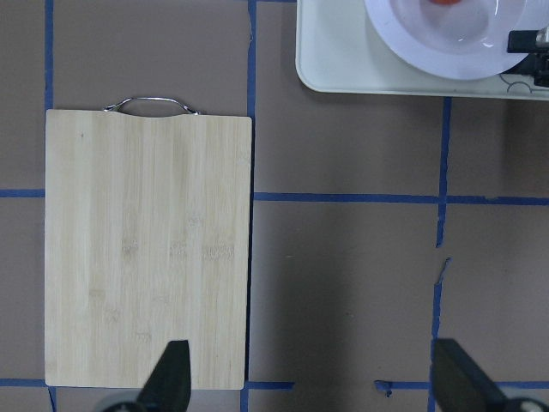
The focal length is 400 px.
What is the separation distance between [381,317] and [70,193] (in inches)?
15.87

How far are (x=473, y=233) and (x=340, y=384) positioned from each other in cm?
25.1

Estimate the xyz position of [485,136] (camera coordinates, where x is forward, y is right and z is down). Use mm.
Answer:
(485, 254, -84)

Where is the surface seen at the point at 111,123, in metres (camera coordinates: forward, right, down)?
(0.458, -0.193, -0.095)

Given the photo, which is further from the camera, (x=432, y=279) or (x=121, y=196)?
(x=432, y=279)

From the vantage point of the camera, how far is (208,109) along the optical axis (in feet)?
1.566

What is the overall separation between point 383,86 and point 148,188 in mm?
305

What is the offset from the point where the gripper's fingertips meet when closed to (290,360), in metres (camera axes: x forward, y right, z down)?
(0.339, 0.003, 0.137)

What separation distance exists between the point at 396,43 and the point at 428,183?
0.563ft

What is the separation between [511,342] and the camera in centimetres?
50.5

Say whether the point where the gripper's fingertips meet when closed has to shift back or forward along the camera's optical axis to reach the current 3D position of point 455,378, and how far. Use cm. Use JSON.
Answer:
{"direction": "back", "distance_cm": 3.3}

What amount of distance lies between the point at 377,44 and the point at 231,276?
0.330 meters

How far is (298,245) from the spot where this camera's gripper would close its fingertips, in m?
0.330

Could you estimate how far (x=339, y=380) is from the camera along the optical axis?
1.650ft

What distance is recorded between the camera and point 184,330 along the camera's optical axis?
0.477 meters

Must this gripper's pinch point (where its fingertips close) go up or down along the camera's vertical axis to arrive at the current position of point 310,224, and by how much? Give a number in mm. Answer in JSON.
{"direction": "up", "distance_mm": 35}

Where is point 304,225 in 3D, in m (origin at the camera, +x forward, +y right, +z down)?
(0.488, 0.032, 0.025)

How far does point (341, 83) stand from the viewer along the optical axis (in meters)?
0.477

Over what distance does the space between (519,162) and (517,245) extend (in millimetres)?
104

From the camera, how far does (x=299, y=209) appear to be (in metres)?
0.487

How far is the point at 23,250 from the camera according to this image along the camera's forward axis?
47.9 cm

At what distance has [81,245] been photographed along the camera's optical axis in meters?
0.466

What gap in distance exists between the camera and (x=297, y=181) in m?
0.485
